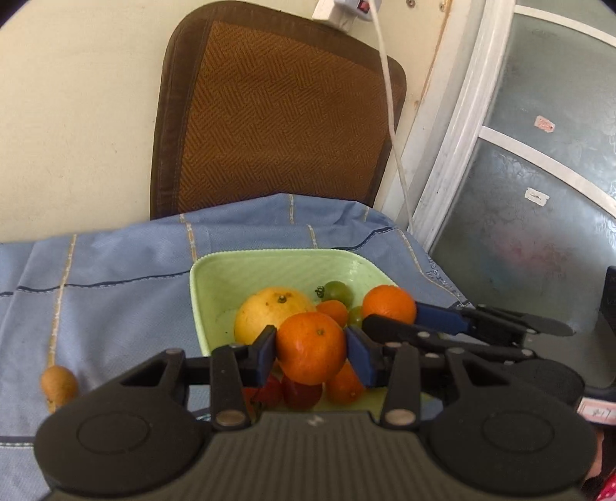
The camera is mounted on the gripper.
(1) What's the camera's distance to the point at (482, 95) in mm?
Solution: 360 millimeters.
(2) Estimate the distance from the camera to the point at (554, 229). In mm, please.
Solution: 319 millimeters.
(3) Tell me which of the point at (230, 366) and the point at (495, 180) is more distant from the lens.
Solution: The point at (495, 180).
